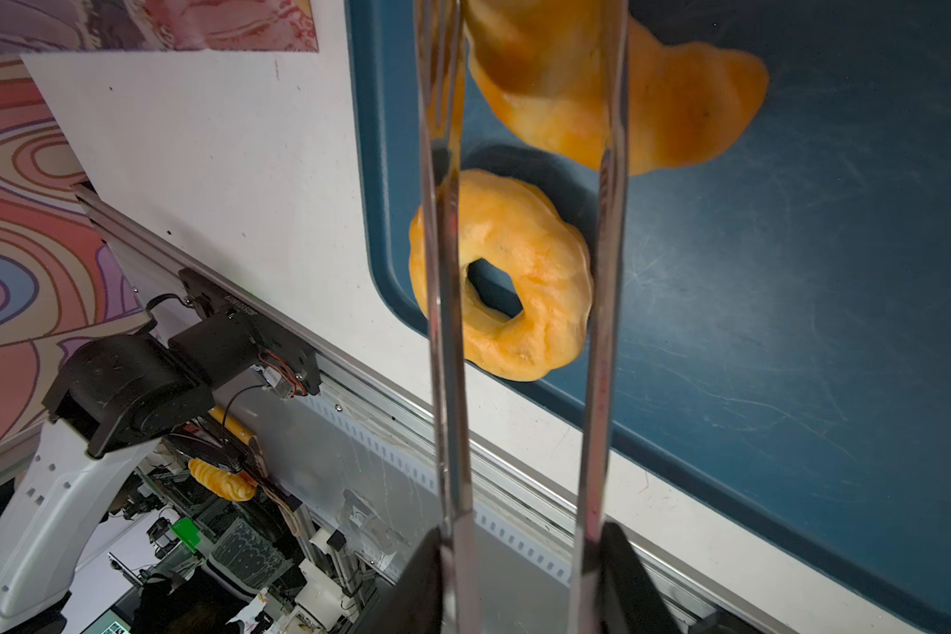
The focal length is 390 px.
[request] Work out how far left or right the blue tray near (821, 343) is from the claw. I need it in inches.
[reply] Right 4.7in.
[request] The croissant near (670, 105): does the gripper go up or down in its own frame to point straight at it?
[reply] Up.
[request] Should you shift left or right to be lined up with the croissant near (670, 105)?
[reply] Right.
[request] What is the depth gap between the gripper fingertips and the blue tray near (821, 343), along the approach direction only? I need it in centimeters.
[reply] About 7.4cm.
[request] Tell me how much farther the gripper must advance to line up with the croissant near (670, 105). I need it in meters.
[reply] About 0.063m.
